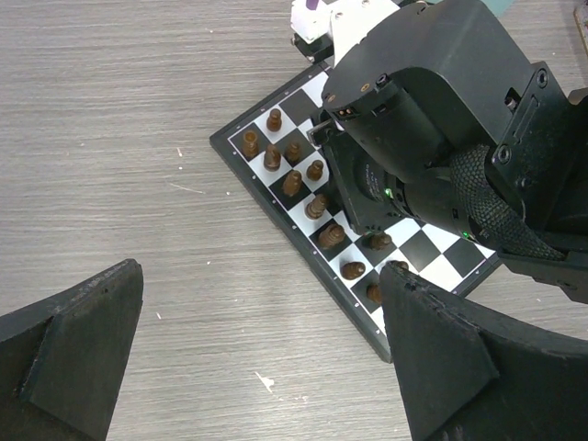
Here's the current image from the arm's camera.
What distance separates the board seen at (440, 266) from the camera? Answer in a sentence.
Its depth is about 15.7 inches.

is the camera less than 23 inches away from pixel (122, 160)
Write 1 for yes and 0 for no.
1

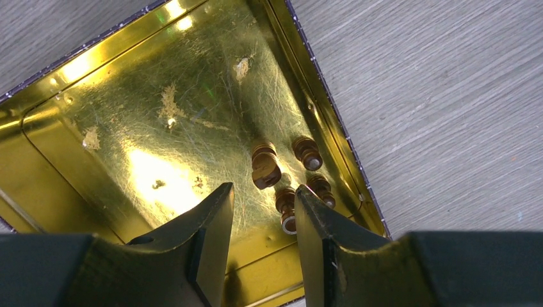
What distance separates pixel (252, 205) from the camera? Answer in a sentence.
Its depth is about 7.9 inches.

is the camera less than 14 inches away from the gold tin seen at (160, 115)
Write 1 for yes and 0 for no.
1

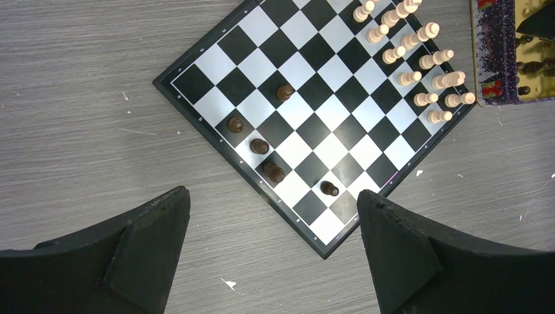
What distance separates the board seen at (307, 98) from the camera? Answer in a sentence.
Its depth is about 12.6 inches.

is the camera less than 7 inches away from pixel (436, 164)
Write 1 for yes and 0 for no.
0

